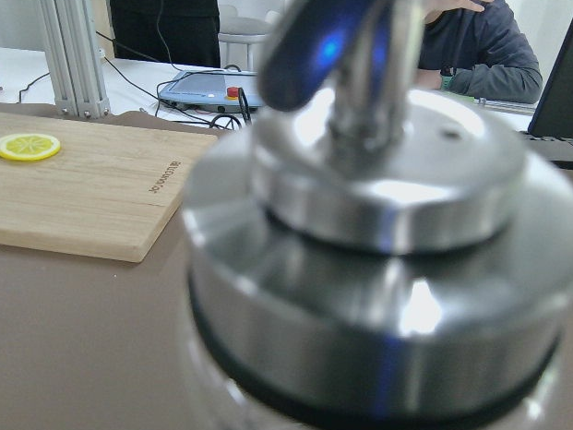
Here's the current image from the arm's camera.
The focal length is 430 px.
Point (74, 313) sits 30.6 centimeters from the camera.
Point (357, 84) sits 10.4 centimeters from the camera.
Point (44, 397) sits 25.2 centimeters from the camera.
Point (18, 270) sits 33.9 centimeters from the camera.
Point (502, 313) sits 10.3 centimeters from the camera.
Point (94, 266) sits 34.9 centimeters from the camera.
